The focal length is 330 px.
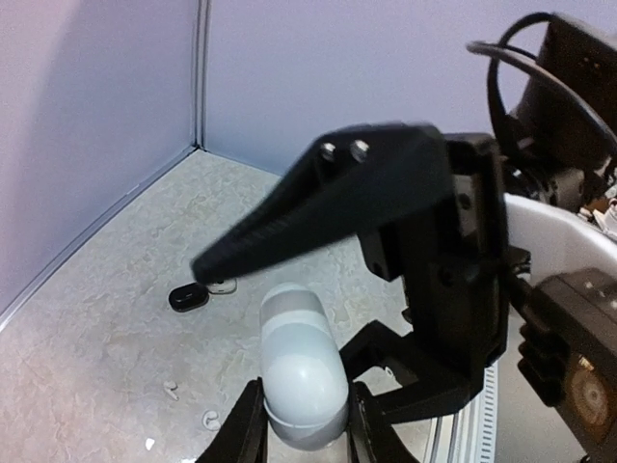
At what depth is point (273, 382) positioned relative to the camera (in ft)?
0.267

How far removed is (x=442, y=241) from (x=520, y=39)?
66.0 centimetres

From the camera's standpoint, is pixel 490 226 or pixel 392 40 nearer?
pixel 490 226

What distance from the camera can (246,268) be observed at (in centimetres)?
9.0

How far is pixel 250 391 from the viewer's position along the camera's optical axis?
0.084 metres

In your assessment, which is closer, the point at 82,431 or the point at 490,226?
the point at 490,226

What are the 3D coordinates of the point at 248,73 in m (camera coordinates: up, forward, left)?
(0.384, 0.756, 0.144)

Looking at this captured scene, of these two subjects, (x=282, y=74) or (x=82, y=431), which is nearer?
(x=82, y=431)

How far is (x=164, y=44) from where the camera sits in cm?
61.9

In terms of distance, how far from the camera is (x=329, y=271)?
2.035ft

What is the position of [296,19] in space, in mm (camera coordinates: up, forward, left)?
(464, 636, 20)

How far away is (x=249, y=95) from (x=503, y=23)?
62.8cm

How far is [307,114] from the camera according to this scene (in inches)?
30.46

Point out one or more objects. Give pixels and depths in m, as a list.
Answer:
- white charging case (304, 381): 0.080 m

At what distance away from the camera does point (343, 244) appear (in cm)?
68.4

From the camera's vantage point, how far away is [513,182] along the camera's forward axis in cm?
12.5

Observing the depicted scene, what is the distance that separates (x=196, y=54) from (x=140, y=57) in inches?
8.05

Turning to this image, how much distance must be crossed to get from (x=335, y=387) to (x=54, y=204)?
635 millimetres
